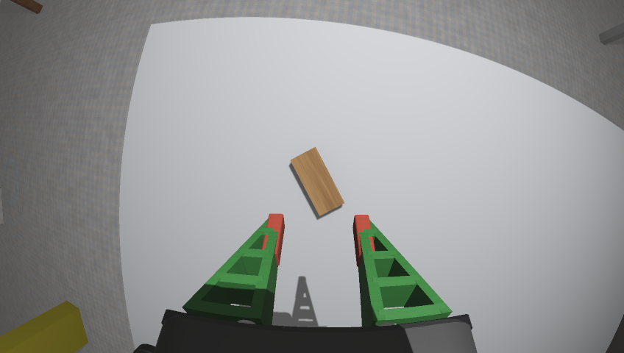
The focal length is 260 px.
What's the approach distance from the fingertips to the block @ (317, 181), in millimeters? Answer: 155 mm.
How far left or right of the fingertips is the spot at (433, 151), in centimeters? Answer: Right 14.2 cm.
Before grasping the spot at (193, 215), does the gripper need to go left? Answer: Yes.
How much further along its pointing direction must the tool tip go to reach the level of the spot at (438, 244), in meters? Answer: 0.123 m.
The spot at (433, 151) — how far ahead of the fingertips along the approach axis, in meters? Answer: 0.189 m.
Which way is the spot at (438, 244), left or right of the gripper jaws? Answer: Right.
